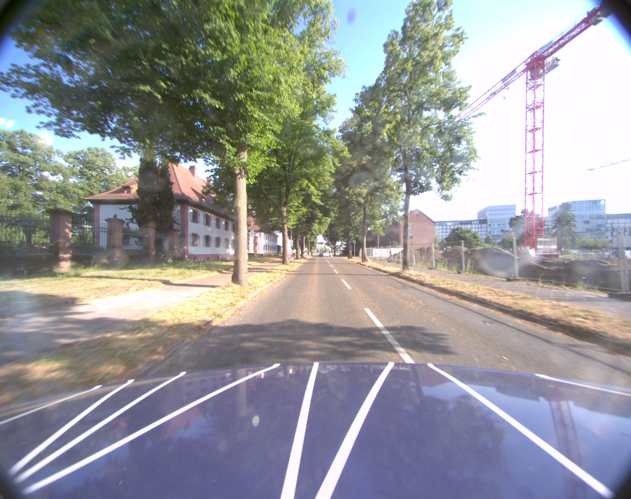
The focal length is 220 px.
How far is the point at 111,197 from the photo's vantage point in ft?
83.3

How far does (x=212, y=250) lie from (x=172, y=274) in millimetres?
20844

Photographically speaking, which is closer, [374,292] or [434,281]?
[374,292]

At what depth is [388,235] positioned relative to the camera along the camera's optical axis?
6973 cm

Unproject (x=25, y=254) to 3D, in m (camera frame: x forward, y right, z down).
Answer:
(14.01, -18.41, 0.19)

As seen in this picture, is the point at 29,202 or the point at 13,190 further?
the point at 29,202

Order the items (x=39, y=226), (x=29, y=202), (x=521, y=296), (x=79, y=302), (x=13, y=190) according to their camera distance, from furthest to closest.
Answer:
(x=29, y=202) → (x=13, y=190) → (x=39, y=226) → (x=521, y=296) → (x=79, y=302)

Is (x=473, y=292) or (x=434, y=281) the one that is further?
(x=434, y=281)

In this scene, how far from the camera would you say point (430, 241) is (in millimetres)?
59702

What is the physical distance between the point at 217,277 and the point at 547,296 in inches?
565

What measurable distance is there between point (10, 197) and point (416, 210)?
70.1m

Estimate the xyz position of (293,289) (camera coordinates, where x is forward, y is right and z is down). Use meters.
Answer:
(9.58, -0.99, 1.62)

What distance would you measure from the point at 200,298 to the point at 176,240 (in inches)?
785

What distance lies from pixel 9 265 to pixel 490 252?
36855 millimetres

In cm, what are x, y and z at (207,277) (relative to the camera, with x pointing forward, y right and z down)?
(1255, -619, 144)

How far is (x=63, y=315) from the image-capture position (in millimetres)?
5366

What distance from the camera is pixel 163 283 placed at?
31.2 ft

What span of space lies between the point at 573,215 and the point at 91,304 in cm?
11827

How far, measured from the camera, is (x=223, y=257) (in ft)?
116

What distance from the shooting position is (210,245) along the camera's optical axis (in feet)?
103

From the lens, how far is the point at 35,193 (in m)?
25.1

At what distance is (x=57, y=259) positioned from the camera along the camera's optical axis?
42.5 feet

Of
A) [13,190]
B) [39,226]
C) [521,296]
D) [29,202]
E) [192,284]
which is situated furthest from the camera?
[29,202]
